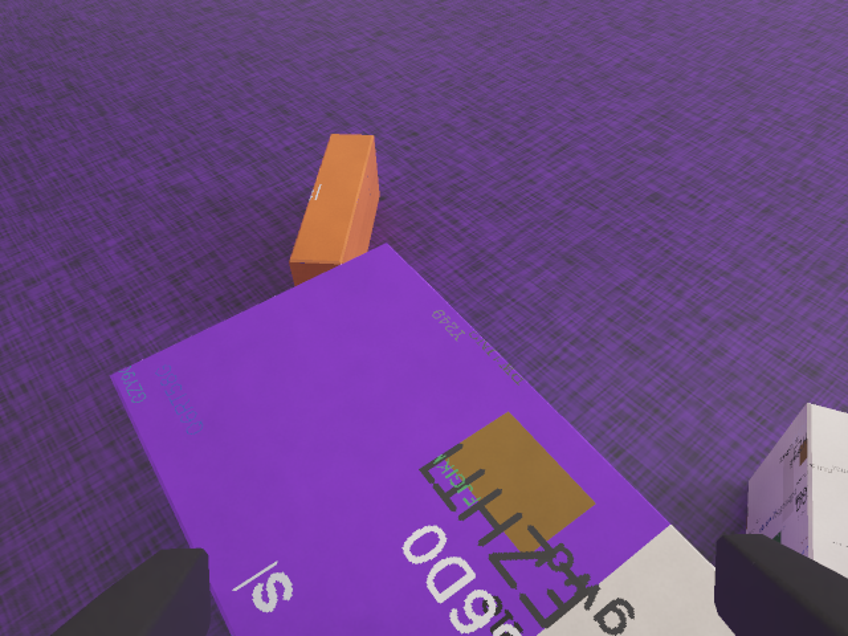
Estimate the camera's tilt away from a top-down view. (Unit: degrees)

41°

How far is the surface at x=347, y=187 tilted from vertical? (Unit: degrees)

90°

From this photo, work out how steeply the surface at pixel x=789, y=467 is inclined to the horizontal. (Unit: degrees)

90°

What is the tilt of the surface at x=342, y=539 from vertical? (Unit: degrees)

90°

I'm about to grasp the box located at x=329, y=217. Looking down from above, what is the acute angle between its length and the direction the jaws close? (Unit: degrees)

83°

